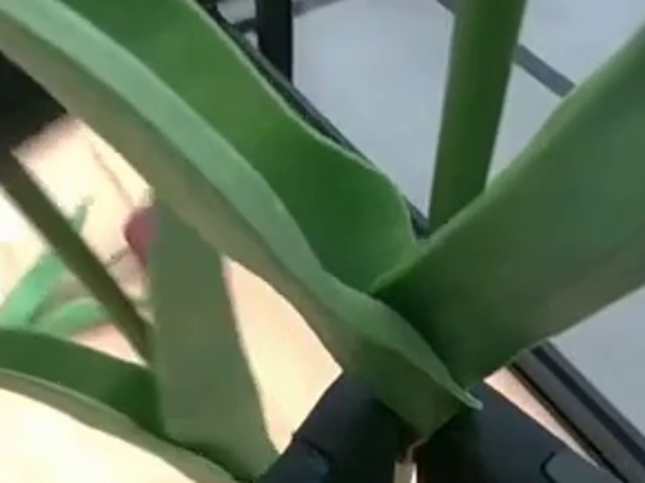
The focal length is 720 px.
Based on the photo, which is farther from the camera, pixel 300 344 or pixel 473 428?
pixel 300 344

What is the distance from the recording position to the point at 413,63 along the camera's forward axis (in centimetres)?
187.9

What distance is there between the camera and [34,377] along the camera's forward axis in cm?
10.7

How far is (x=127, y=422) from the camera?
11.3 centimetres

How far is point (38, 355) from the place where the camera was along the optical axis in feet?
0.355

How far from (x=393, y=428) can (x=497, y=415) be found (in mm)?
12

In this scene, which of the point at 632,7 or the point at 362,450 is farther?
the point at 632,7

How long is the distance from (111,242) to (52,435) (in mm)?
123

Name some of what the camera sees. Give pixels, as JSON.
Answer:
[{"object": "tulip stem", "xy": [493, 5]}]

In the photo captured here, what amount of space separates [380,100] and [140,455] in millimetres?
1517

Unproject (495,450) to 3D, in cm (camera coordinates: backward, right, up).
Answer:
(-7.1, 1.7, -2.1)

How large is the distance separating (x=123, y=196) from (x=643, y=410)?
1138 mm

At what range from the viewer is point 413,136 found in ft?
5.606

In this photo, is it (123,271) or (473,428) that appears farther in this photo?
(123,271)

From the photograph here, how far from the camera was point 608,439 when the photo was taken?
0.343 m

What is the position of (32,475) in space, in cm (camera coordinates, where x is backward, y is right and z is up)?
(-34.7, -14.0, -11.3)

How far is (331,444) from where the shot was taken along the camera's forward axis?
0.238ft

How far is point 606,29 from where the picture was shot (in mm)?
1994
